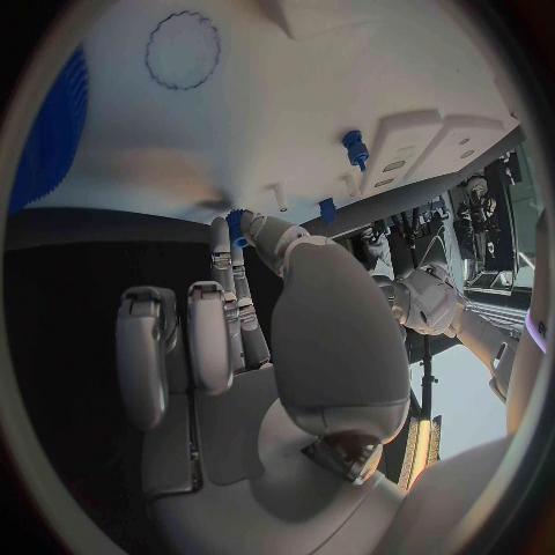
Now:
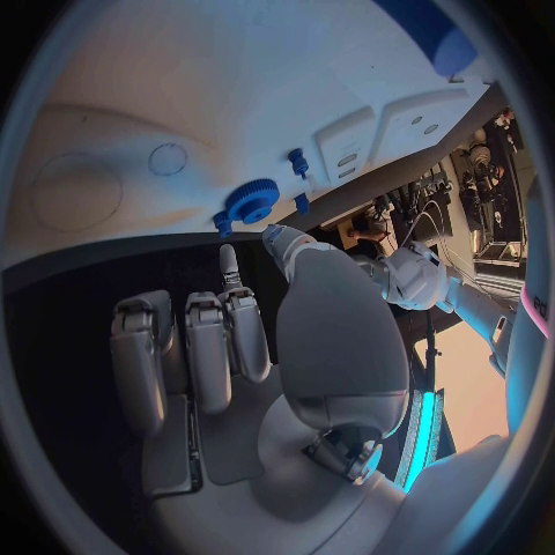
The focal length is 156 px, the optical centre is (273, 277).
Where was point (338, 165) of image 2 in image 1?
[383, 170]
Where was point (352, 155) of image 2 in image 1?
[401, 161]
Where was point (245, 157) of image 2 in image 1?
[300, 114]
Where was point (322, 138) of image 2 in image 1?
[389, 126]
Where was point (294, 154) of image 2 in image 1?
[352, 136]
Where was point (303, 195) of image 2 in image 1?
[330, 200]
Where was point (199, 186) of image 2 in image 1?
[219, 139]
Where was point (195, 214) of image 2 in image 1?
[202, 192]
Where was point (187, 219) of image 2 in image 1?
[189, 197]
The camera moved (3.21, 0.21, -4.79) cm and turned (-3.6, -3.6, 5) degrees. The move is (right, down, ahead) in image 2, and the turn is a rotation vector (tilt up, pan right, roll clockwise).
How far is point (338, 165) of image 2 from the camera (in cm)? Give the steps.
Match in image 1: (383, 170)
Lens distortion: too large to triangulate
Depth: about 15.2 cm
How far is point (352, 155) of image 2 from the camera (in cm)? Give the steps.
Match in image 1: (401, 161)
Lens distortion: too large to triangulate
Depth: about 13.6 cm
